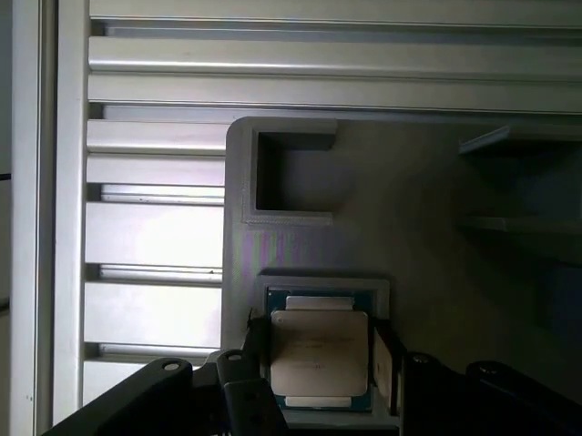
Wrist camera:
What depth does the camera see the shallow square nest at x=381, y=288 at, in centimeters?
The shallow square nest at x=381, y=288 sits about 15.8 cm away.
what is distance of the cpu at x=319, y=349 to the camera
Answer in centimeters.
Somewhere near 15.4 cm.
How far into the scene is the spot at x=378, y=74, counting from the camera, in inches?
Close to 6.7 in.
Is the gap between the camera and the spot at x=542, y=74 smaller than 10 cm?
No.
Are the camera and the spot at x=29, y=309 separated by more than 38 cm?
No.
